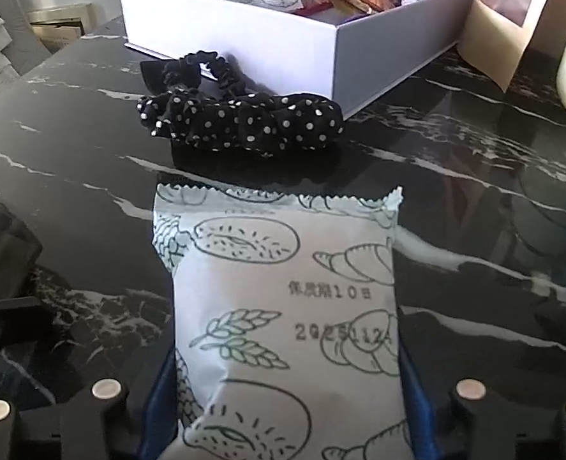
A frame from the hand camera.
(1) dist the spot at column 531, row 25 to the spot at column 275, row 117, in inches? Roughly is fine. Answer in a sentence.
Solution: The spot at column 275, row 117 lies at a distance from the spot at column 531, row 25 of about 8 inches.
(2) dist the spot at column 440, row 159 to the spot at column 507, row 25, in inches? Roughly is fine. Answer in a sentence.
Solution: The spot at column 507, row 25 lies at a distance from the spot at column 440, row 159 of about 5 inches.
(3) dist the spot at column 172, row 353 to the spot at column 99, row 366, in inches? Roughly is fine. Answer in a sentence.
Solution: The spot at column 99, row 366 lies at a distance from the spot at column 172, row 353 of about 2 inches.
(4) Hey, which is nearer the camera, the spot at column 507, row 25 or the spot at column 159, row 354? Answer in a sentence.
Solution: Of the spot at column 507, row 25 and the spot at column 159, row 354, the lower depth value goes to the spot at column 159, row 354.
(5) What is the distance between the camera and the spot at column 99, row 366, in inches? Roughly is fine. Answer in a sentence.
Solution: The image puts the spot at column 99, row 366 at a depth of 5 inches.
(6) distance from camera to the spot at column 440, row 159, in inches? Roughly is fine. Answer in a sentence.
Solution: The camera depth at the spot at column 440, row 159 is 8 inches.
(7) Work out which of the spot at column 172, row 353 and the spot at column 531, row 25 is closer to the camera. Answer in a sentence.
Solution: Of the spot at column 172, row 353 and the spot at column 531, row 25, the one in front from the camera's view is the spot at column 172, row 353.
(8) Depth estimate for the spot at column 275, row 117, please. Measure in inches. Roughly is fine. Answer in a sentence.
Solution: Looking through the camera, the spot at column 275, row 117 is about 7 inches away.
